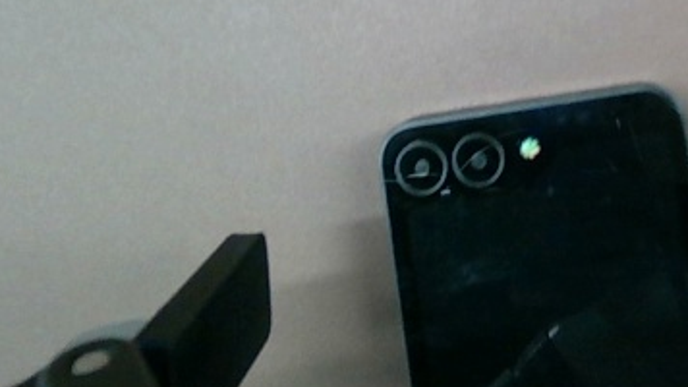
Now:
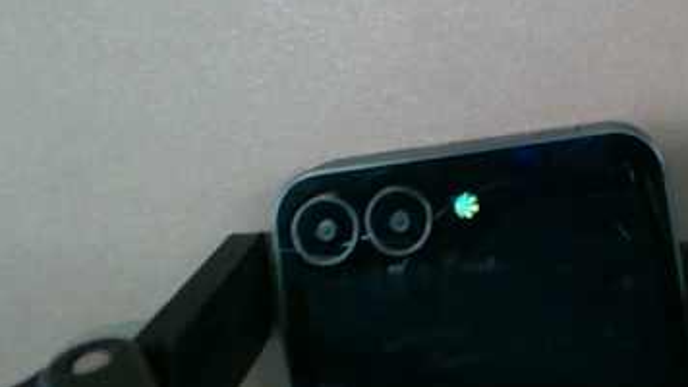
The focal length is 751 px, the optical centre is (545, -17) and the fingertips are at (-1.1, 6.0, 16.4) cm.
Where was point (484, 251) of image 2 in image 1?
[545, 184]
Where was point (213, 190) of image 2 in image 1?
[323, 141]
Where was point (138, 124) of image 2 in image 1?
[260, 90]
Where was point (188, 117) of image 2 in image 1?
[300, 83]
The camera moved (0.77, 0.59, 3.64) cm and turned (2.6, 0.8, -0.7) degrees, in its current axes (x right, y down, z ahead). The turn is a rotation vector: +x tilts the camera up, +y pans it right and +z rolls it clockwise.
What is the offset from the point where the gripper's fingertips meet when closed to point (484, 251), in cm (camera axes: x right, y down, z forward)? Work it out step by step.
Same point in image 1: (545, 184)
Lens distortion: small
With the camera's turn undone = (545, 184) rotated by (-2.6, -0.8, 0.7) degrees = (532, 221)
Shift in x = 532 - 484 = 48 px
Pixels from centre = 532 - 545 = -13 px
Depth = (focal length * move right - pixels from centre * move ahead) / shift = (751 * 0.77 - (-13) * 3.64) / 48 = (578.27 - (-47.32)) / 48 = 625.59 / 48 = 13.0 cm
Right of the camera = (x - centre x) * depth / focal length = (484 - 545) * 13.0 / 751 = -1.1 cm
Down from the camera = (y - centre y) * depth / focal length = (251 - (-17)) * 13.0 / 751 = 4.6 cm
From the fingertips = (right, down, depth) - fingertips = (-1.1, 4.6, 13.0) - (-1.1, 6.0, 16.4) = (0.0, -1.4, -3.4) cm
Between the fingers? maybe
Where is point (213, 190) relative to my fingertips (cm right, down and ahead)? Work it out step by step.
Same point in image 1: (323, 141)
Lens distortion: small
With the camera's turn undone = (323, 141) rotated by (-2.6, -0.8, 0.7) degrees = (307, 175)
Shift in x = 307 - 213 = 94 px
Pixels from centre = 307 - 545 = -238 px
Depth = (focal length * move right - pixels from centre * move ahead) / shift = (751 * 0.77 - (-238) * 3.64) / 94 = (578.27 - (-866.32)) / 94 = 1444.59 / 94 = 15.4 cm
Right of the camera = (x - centre x) * depth / focal length = (213 - 545) * 15.4 / 751 = -6.8 cm
Down from the camera = (y - centre y) * depth / focal length = (190 - (-17)) * 15.4 / 751 = 4.2 cm
From the fingertips = (right, down, depth) - fingertips = (-6.8, 4.2, 15.4) - (-1.1, 6.0, 16.4) = (-5.7, -1.8, -1.0) cm
Between the fingers? no
